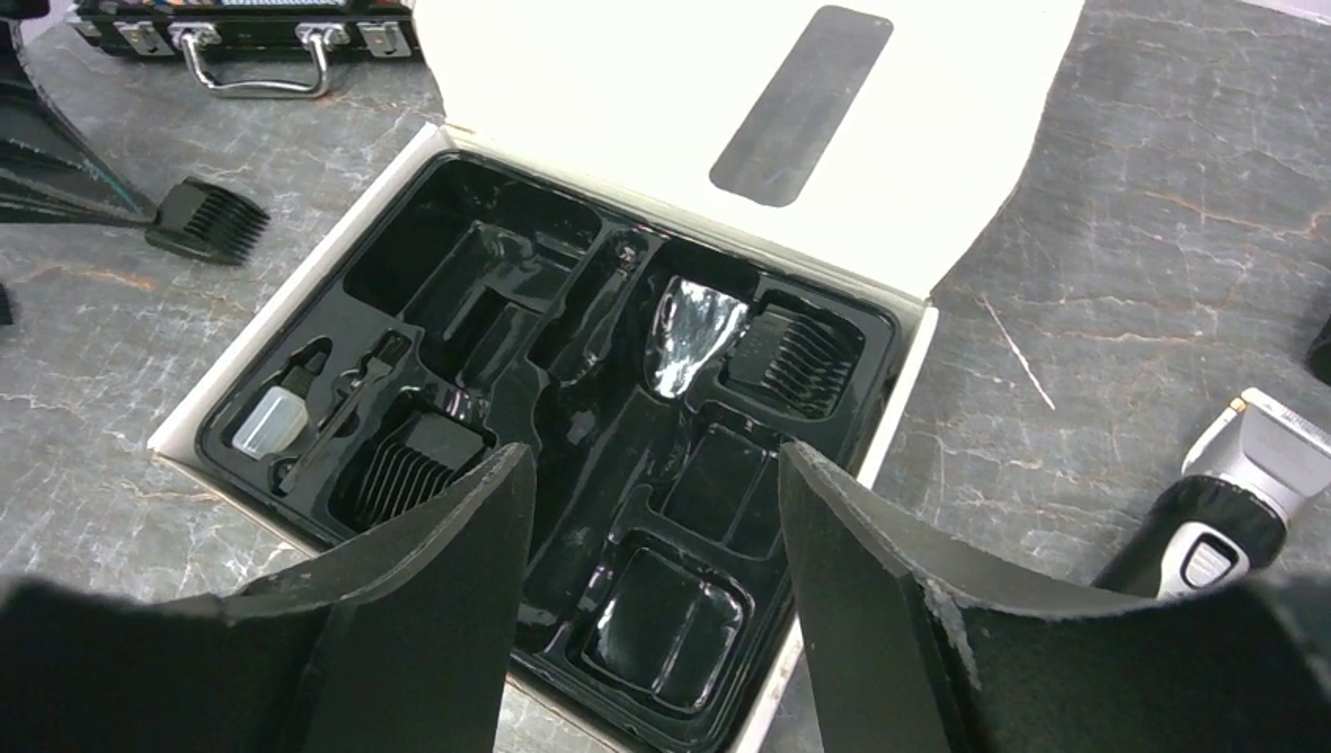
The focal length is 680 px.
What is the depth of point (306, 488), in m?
0.275
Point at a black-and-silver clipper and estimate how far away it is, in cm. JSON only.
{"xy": [1212, 532], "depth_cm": 25.2}
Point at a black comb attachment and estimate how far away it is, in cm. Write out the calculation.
Position in the image: (209, 223)
Opposite edges: (196, 258), (220, 187)
Size in pixels = √((220 - 196)² + (258 - 187)²) = 75 px
Actual size ≈ 4.6 cm
Depth = focal length × actual size / size in pixels = 680 × 4.6 / 75 = 41.7 cm
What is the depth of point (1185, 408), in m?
0.314
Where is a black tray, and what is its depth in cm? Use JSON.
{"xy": [515, 275], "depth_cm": 36.4}
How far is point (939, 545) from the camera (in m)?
0.088
